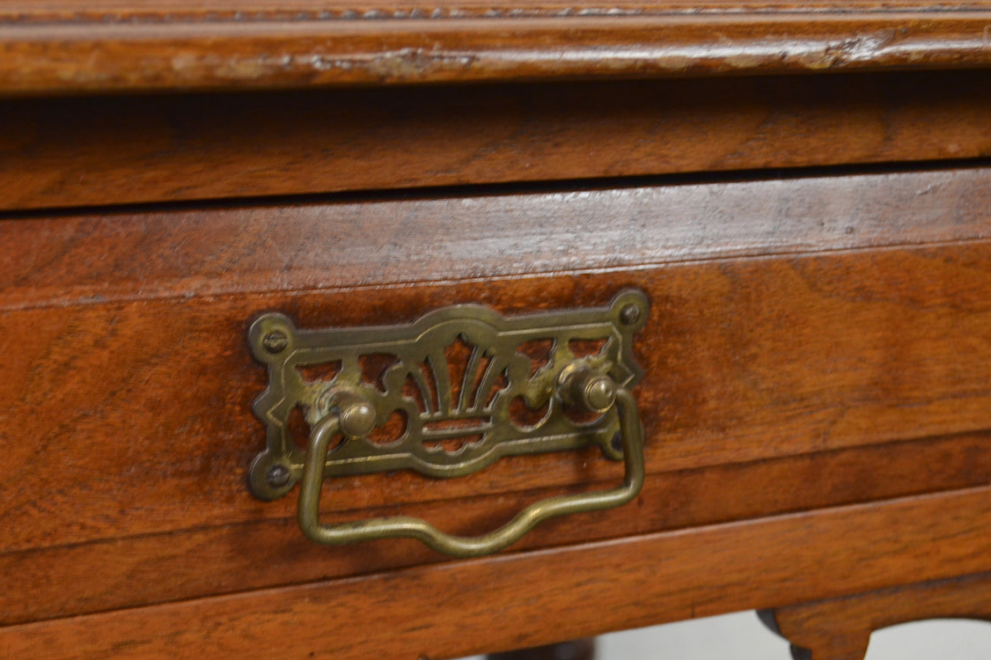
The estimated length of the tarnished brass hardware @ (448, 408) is 9.2 centimetres.
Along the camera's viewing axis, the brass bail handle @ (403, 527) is 44.5 centimetres out.
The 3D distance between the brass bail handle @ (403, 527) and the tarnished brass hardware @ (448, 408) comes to 3.2 centimetres.
